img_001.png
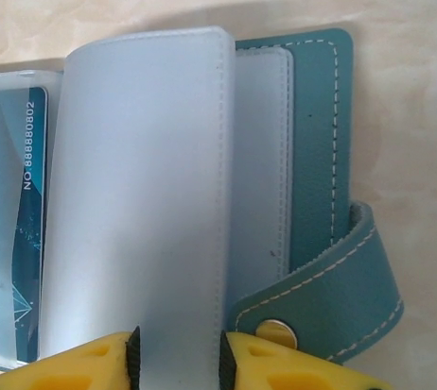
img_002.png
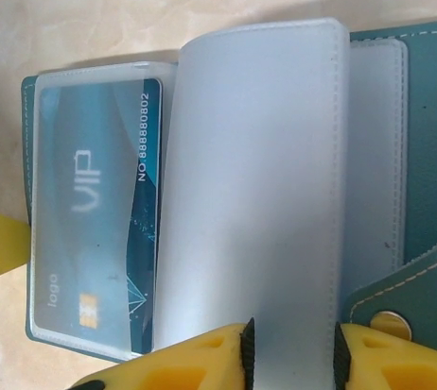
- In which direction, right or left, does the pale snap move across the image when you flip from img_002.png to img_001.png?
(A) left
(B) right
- A
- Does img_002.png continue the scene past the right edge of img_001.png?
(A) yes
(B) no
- B
